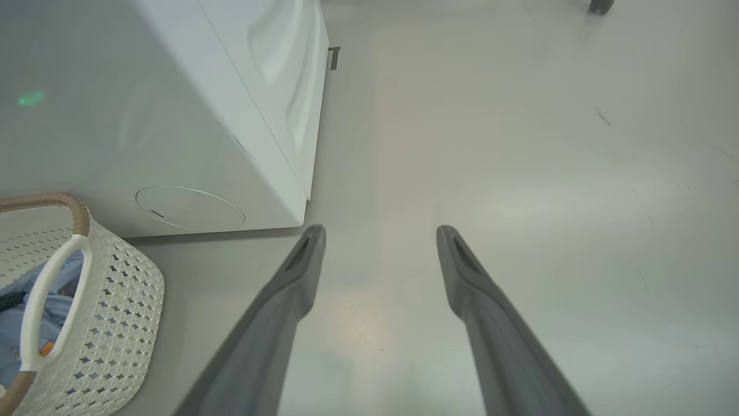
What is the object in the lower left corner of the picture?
A laundry basket
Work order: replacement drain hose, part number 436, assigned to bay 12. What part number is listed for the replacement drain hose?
Part number 436
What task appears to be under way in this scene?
The robot appears to be handling laundry.
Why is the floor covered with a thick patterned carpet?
The floor is not carpeted; it is a smooth, plain, light grey surface.
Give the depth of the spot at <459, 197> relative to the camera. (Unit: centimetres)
39.1
